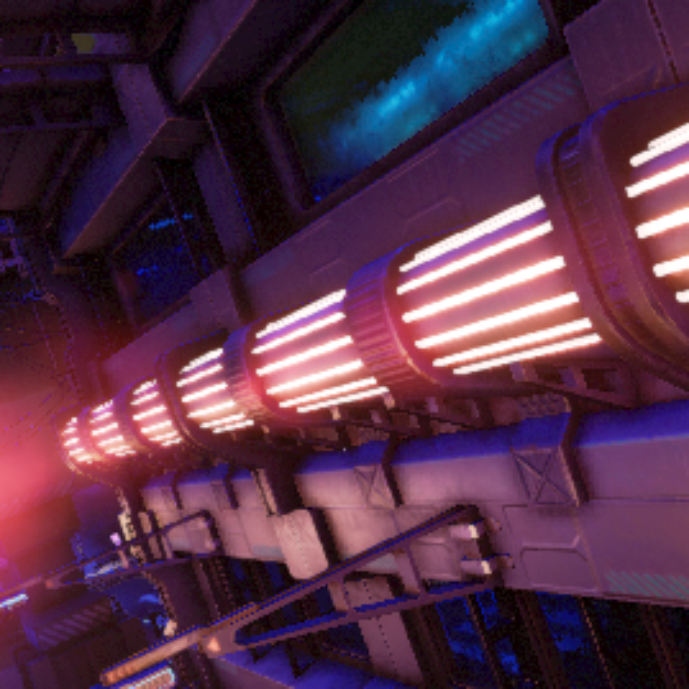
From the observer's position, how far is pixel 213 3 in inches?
270

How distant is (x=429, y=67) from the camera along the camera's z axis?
20.6 ft

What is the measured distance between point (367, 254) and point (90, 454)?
6.06 m

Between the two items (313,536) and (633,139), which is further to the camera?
(313,536)

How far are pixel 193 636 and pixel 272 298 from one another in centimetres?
346

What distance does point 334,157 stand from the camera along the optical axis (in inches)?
291

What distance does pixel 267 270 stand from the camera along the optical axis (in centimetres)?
739

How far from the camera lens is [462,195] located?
536cm

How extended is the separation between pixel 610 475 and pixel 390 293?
1.66 m

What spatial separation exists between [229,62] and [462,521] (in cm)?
430

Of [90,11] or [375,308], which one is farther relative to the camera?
[90,11]

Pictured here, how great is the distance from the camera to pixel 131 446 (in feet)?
30.1

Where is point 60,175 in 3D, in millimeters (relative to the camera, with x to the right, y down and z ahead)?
(-3646, -2142, 10133)

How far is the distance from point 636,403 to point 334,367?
175 centimetres

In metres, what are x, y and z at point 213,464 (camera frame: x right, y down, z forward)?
(-1.67, 1.52, 10.03)

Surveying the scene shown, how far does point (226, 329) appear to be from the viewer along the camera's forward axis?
26.4 feet

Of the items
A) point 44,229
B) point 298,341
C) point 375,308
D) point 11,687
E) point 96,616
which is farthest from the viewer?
point 11,687

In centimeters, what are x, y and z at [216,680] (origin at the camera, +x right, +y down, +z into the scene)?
(-197, 513, 1198)

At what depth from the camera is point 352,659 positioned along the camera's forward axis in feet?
30.9

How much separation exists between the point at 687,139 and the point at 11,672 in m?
38.7

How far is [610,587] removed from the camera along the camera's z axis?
5.31 m

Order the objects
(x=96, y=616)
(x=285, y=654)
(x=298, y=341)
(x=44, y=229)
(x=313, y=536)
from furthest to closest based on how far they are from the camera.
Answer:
1. (x=96, y=616)
2. (x=44, y=229)
3. (x=285, y=654)
4. (x=313, y=536)
5. (x=298, y=341)

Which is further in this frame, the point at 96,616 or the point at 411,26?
the point at 96,616
